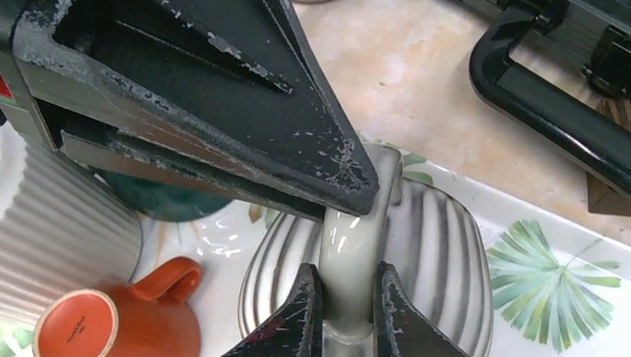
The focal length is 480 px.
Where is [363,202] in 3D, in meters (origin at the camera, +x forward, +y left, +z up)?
(0.127, -0.013, -0.007)

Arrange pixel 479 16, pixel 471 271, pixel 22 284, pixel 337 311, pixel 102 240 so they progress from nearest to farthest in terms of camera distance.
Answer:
pixel 337 311
pixel 471 271
pixel 22 284
pixel 102 240
pixel 479 16

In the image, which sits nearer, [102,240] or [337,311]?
[337,311]

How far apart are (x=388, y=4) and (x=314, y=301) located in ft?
0.952

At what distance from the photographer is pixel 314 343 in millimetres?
87

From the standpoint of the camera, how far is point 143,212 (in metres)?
0.290

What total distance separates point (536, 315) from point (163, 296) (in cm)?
18.8

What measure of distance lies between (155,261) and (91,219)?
48mm

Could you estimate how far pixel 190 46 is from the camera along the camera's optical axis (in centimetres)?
11.6

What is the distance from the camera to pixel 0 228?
200 mm

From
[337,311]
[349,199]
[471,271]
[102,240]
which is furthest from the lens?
[102,240]

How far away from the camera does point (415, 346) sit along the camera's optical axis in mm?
83

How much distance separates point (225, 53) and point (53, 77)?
0.036m

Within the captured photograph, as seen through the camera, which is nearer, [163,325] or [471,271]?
[471,271]

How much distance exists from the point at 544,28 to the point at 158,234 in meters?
0.250

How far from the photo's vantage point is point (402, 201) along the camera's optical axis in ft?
0.524

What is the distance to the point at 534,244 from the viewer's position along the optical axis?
25.0 centimetres

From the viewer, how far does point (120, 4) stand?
0.109m

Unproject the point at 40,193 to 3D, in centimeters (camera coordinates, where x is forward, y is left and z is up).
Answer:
(21.6, 11.6, -0.7)

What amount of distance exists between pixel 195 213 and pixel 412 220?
0.526 feet

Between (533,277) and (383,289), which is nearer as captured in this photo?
(383,289)

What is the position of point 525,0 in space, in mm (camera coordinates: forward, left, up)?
(270, -121, 103)

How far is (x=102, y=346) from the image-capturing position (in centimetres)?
20.5
